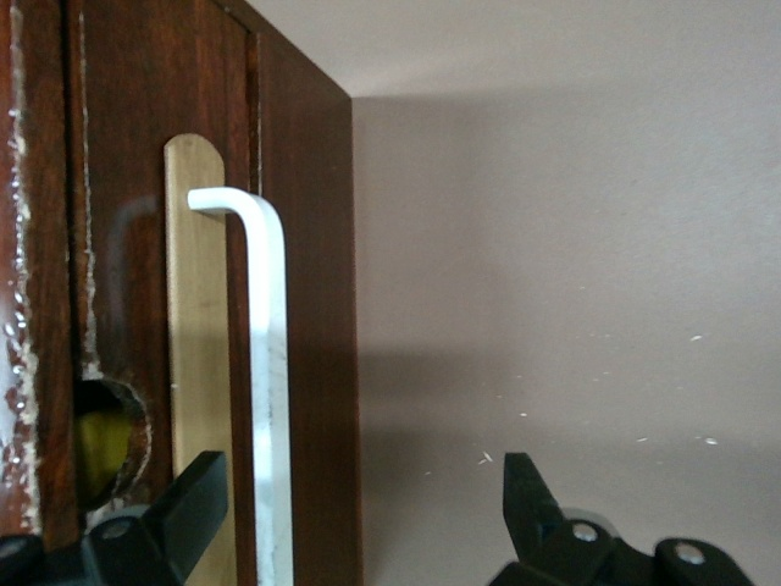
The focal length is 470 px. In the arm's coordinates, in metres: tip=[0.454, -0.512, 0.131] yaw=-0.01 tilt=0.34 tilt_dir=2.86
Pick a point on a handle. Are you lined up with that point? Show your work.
Handle: pixel (269, 365)
Spot straight below the gripper: (452, 395)
Error right in the image ~ -0.027 m
Error up in the image ~ 0.041 m
Image right, in the arm's axes = (cos(yaw), sin(yaw)) = (cos(-0.01), sin(-0.01)) = (1.000, -0.010)
Image up, in the arm's axes = (-sin(yaw), cos(yaw)) = (0.010, 1.000)
Move = error right * image right + error up * image up = -0.027 * (1.000, -0.010) + 0.041 * (0.010, 1.000) = (-0.027, 0.041) m
Goal = tip + move = (0.454, -0.512) + (-0.027, 0.041) = (0.427, -0.471) m
Distance to move = sqrt((-0.027)**2 + 0.041**2) = 0.049 m
Lined up (within 0.02 m)? 0.049 >= 0.02, so no
